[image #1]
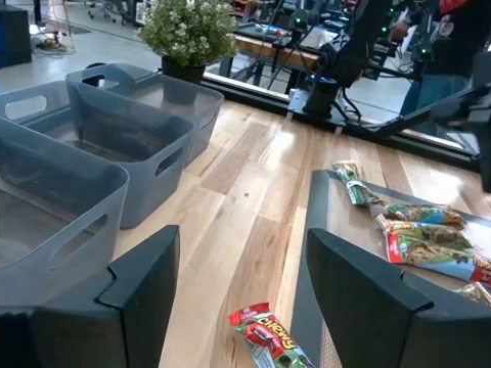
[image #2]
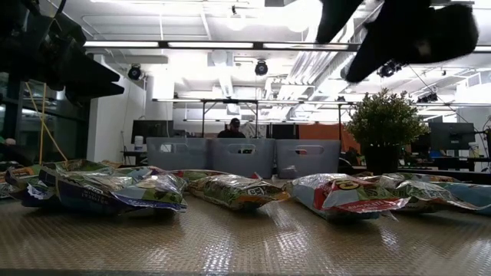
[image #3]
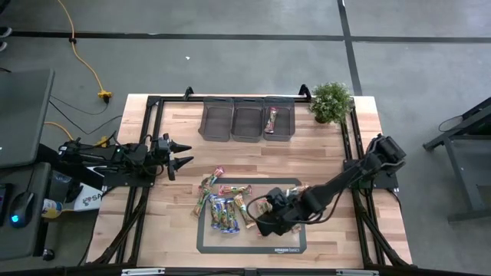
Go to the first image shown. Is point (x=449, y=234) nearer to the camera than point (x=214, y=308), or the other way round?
point (x=214, y=308)
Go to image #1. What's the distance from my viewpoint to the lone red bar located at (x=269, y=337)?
approximately 23.1 centimeters
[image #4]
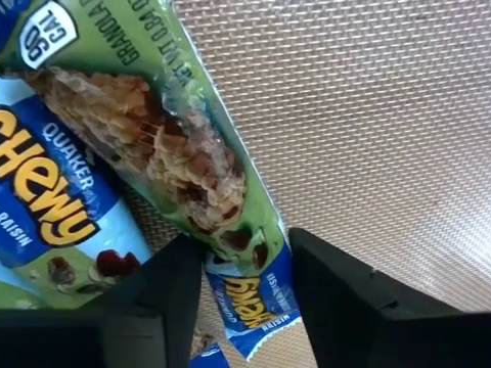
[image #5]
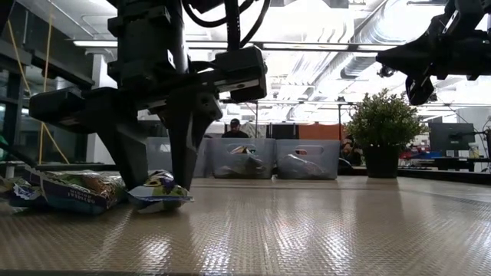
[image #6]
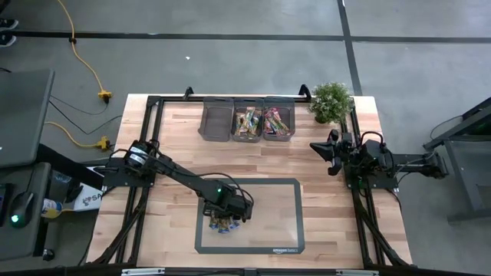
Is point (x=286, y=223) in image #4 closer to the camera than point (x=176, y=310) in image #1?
yes
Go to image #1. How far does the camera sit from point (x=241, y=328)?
approximately 24.1 centimeters
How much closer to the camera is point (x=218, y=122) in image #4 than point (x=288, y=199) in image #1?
37.2 centimeters
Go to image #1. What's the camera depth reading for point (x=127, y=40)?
approximately 353.8 centimeters
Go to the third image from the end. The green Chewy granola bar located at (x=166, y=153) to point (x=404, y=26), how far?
approximately 7.7 centimeters
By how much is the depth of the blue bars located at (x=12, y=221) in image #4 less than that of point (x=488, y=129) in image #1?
28.9 centimeters
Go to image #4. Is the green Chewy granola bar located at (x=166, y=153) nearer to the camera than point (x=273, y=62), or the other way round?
the green Chewy granola bar located at (x=166, y=153)
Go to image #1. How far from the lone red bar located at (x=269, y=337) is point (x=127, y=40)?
approximately 393.6 centimeters
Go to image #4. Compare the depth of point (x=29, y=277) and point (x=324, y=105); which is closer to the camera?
point (x=29, y=277)
